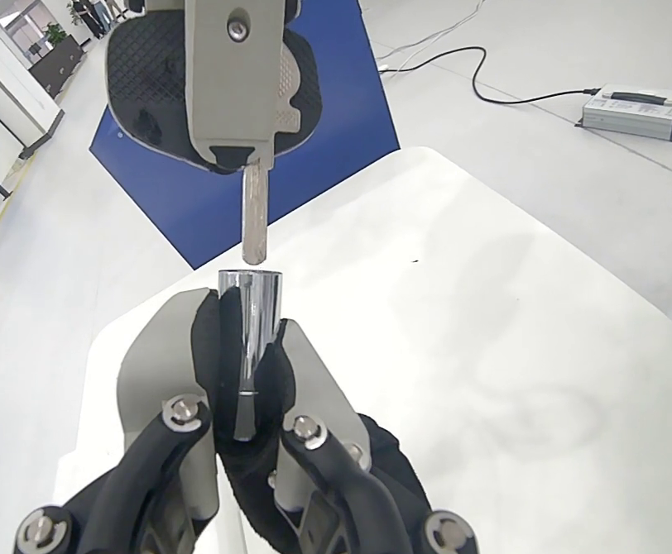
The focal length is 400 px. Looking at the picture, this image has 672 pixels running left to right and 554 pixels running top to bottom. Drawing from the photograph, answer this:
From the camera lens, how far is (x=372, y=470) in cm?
8.7

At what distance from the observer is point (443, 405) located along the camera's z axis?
34.0 cm

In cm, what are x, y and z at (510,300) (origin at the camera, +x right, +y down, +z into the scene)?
(15.4, 2.2, 39.0)

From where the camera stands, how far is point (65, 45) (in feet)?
19.130

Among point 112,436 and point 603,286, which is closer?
point 603,286

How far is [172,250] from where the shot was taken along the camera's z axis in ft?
6.326

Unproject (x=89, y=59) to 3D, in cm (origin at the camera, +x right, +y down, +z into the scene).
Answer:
(-403.4, -368.3, 621.6)

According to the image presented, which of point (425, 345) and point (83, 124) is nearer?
point (425, 345)

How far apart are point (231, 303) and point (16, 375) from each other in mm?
2305

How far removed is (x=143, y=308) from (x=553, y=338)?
1.785ft

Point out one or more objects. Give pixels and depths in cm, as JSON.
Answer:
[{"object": "key blade", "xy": [255, 222], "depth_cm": 12.5}, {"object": "lock", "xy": [251, 316], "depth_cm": 11.0}]

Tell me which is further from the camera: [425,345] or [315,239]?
[315,239]

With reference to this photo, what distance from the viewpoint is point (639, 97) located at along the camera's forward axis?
134.8cm

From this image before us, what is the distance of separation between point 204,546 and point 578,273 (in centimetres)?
39.1

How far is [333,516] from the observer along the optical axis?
0.071 metres

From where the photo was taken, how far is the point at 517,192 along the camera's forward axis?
1385mm

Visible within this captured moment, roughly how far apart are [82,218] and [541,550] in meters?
3.298

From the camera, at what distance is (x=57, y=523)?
0.058 metres
